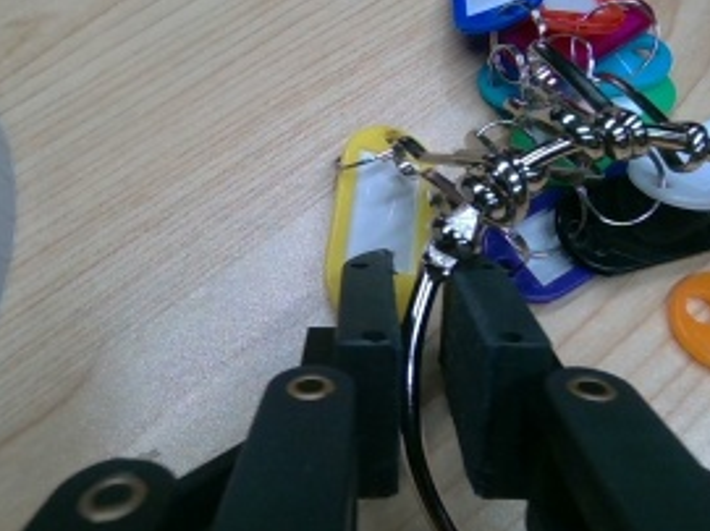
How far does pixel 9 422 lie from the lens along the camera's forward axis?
105mm

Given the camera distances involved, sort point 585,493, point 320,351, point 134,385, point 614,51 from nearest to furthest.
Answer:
point 585,493, point 320,351, point 134,385, point 614,51

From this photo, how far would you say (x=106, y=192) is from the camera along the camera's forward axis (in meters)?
0.126

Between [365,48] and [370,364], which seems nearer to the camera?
[370,364]

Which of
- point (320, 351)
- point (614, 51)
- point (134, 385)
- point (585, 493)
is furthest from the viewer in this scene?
point (614, 51)

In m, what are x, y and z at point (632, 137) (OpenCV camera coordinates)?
(0.048, -0.022, 0.098)

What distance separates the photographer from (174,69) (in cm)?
14.2

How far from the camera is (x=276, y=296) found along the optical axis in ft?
0.380

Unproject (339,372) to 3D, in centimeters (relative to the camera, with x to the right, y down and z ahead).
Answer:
(-0.2, 1.3, 7.1)

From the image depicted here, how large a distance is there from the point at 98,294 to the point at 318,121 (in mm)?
62

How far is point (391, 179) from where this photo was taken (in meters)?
0.124

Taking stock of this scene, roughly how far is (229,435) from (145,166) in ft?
0.211

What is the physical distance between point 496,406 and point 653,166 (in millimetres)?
72

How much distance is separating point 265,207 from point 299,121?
0.025 meters

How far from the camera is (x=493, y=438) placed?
0.072 meters

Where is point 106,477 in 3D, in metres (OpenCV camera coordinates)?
(-0.025, 0.022, 0.058)

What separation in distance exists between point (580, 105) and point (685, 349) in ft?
0.172

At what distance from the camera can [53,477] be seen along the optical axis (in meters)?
0.100

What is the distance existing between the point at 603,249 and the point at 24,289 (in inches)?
4.63

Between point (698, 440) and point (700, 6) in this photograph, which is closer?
point (698, 440)

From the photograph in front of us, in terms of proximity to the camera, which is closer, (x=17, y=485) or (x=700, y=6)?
(x=17, y=485)

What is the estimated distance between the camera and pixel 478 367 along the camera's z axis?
7.3cm

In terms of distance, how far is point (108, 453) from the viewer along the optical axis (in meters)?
0.102
